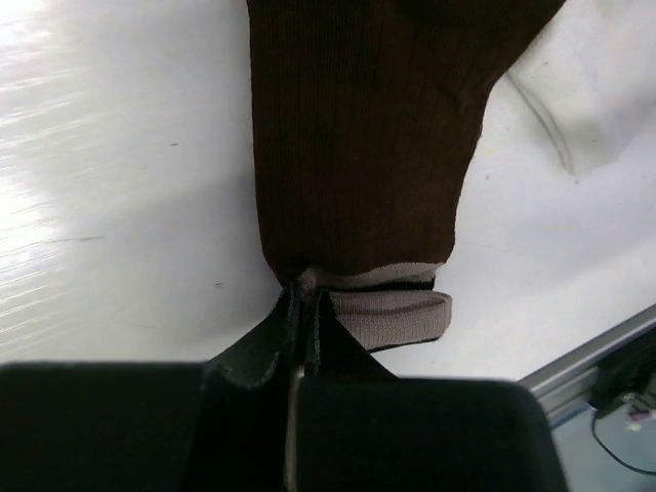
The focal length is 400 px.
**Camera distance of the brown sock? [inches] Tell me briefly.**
Depth: 4.8 inches.

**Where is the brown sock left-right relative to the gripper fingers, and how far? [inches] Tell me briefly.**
Roughly 0.8 inches to the right.

